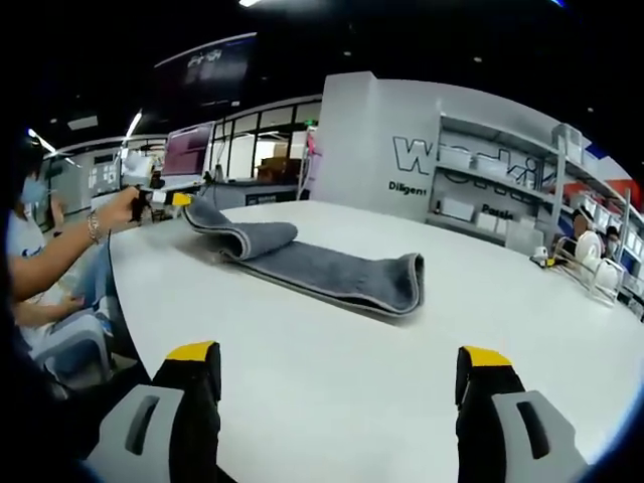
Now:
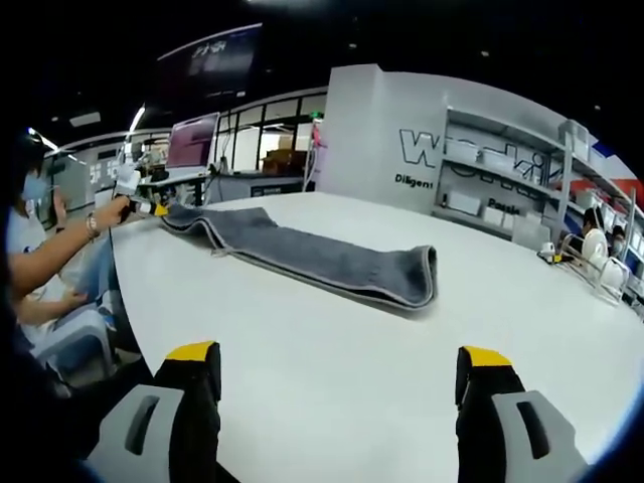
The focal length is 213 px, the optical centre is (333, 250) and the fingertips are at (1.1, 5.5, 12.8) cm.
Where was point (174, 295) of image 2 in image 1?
[171, 301]
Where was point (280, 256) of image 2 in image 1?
[271, 265]
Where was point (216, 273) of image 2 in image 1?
[211, 281]
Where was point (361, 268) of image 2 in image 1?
[350, 276]
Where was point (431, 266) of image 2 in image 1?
[417, 273]
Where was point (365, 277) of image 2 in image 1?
[353, 285]
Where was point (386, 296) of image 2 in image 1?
[372, 303]
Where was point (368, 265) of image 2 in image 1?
[356, 273]
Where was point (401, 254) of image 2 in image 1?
[390, 262]
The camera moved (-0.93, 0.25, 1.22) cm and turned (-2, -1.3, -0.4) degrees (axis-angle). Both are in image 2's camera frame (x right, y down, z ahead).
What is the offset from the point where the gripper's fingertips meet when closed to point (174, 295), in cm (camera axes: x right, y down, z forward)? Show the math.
Match in image 1: (171, 301)
Lens distortion: too large to triangulate
Depth: about 22.2 cm
Right of the camera: about -21.3 cm
Down from the camera: about 6.0 cm
From the fingertips = (right, down, depth) - fingertips = (-21.3, 6.0, 22.2) - (1.1, 5.5, 12.8) = (-22.4, 0.5, 9.4) cm
Between the fingers? no
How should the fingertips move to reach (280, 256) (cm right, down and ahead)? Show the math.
Match in image 1: (271, 265)
Lens distortion: small
With the camera's turn undone = (271, 265) rotated by (2, 1.3, 0.4) degrees = (276, 257)
Disparity in x = 276 - 280 = -4 px, too small to triangulate
Depth: about 35.7 cm
Right of the camera: about -9.1 cm
Down from the camera: about 1.0 cm
From the fingertips = (right, down, depth) - fingertips = (-9.1, 1.0, 35.7) - (1.1, 5.5, 12.8) = (-10.2, -4.5, 22.9) cm
Between the fingers? no
